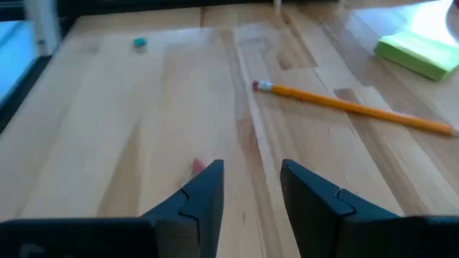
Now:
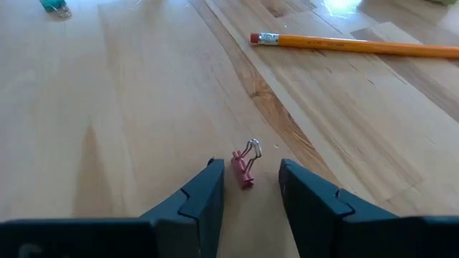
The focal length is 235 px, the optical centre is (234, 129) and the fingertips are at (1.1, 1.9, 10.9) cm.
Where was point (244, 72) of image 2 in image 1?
[240, 106]
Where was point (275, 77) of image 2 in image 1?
[260, 114]
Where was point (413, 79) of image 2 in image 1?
[364, 135]
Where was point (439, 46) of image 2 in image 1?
[400, 115]
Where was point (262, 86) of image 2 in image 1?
[247, 118]
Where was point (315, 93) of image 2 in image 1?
[283, 130]
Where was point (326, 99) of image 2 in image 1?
[288, 136]
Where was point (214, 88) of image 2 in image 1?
[216, 114]
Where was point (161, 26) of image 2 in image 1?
[200, 65]
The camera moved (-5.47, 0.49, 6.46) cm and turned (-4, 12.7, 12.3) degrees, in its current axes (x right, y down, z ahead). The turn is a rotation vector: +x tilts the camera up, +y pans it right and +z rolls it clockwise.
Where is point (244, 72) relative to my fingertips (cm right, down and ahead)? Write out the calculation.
In image 1: (240, 106)
Lens distortion: small
Without the rotation = (240, 106) rotated by (4, -12.7, -12.3) degrees = (180, 94)
Shift in x = 180 − 244 = -64 px
Pixels from centre = 180 − 234 = -54 px
Depth = (focal length × move right − pixels from centre × move ahead) ÷ shift = (235 × (-5.47) − (-54) × 6.46) ÷ (-64) = (-1285.45 − (-348.84)) ÷ (-64) = -936.61 ÷ (-64) = 14.6 cm
Right of the camera = (x − centre x) × depth ÷ focal length = (244 − 234) × 14.6 ÷ 235 = 0.6 cm
Down from the camera = (y − centre y) × depth ÷ focal length = (72 − 129) × 14.6 ÷ 235 = -3.5 cm
Offset = (right, down, depth) − fingertips = (0.6, -3.5, 14.6) − (1.1, 1.9, 10.9) = (-0.5, -5.4, 3.7) cm
Between the fingers? no
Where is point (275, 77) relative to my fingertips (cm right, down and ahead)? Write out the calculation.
In image 1: (260, 114)
Lens distortion: small
Without the rotation = (260, 114) rotated by (4, -12.7, -12.3) degrees = (202, 98)
Shift in x = 202 − 275 = -73 px
Pixels from centre = 202 − 234 = -32 px
Depth = (focal length × move right − pixels from centre × move ahead) ÷ shift = (235 × (-5.47) − (-32) × 6.46) ÷ (-73) = (-1285.45 − (-206.72)) ÷ (-73) = -1078.73 ÷ (-73) = 14.8 cm
Right of the camera = (x − centre x) × depth ÷ focal length = (275 − 234) × 14.8 ÷ 235 = 2.6 cm
Down from the camera = (y − centre y) × depth ÷ focal length = (77 − 129) × 14.8 ÷ 235 = -3.3 cm
Offset = (right, down, depth) − fingertips = (2.6, -3.3, 14.8) − (1.1, 1.9, 10.9) = (1.5, -5.2, 3.9) cm
Between the fingers? no
